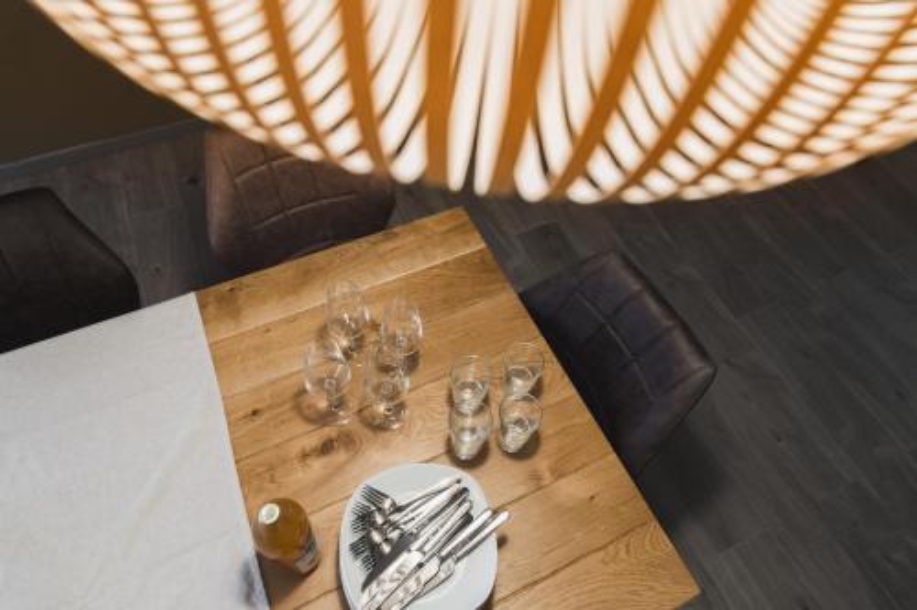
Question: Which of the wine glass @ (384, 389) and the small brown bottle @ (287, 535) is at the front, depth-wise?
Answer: the small brown bottle

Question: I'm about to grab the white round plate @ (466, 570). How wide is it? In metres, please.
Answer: 0.266 m

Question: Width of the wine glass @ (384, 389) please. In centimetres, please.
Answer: 7.5 cm

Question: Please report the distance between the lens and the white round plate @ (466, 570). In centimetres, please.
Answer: 143.6 cm

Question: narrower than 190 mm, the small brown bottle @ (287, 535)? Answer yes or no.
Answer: yes

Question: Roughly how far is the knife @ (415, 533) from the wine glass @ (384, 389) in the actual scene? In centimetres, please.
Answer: 26.2 cm

